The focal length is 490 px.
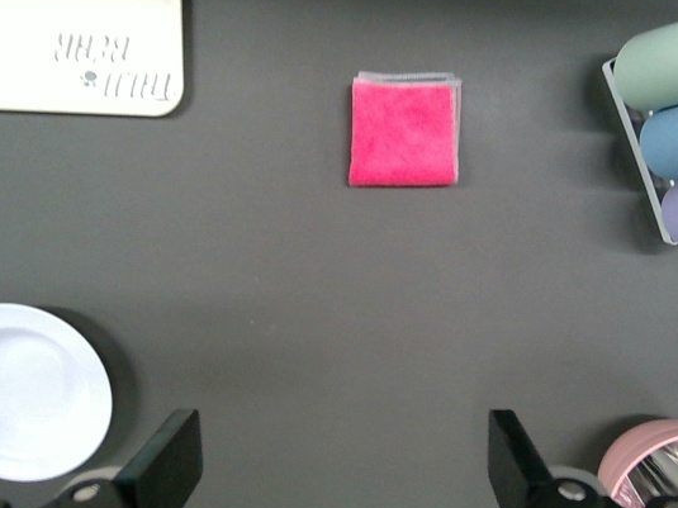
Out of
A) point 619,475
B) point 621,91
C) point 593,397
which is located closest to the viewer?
point 621,91

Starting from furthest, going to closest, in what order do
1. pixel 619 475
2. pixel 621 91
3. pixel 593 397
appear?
pixel 593 397 → pixel 619 475 → pixel 621 91

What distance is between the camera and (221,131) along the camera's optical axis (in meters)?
0.56

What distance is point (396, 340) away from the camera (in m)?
0.59

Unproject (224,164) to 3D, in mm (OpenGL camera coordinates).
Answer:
(-129, 103, -567)

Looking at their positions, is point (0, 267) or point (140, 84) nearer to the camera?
point (140, 84)

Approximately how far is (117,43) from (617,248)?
2.019ft

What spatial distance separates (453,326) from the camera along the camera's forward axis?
583 millimetres

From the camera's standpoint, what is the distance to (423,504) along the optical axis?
2.044ft

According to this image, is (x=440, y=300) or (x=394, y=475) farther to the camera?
(x=394, y=475)

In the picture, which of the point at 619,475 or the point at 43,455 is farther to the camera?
the point at 43,455

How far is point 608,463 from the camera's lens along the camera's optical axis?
553mm

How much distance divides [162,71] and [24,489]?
1.828 feet

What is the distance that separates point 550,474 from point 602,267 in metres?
0.52

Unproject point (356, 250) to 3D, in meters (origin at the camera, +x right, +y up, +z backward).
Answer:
(0.021, 0.004, -0.575)

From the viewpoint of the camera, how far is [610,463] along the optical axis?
553 mm

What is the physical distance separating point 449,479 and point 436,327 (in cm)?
20.3

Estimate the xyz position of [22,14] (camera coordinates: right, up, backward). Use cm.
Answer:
(-34.4, 26.1, -55.1)

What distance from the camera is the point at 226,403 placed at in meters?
0.62

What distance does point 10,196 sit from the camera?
589 mm

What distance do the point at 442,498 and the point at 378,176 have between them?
0.42 metres

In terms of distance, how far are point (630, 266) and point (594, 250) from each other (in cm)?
4.8

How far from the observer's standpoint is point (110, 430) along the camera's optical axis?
24.90 inches
